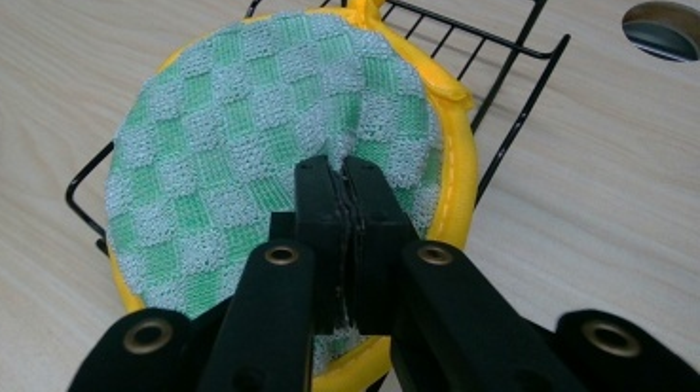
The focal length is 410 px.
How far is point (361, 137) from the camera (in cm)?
12.2
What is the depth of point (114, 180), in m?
0.145
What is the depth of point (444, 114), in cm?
14.5
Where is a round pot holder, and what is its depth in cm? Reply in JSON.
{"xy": [302, 84], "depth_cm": 12.7}
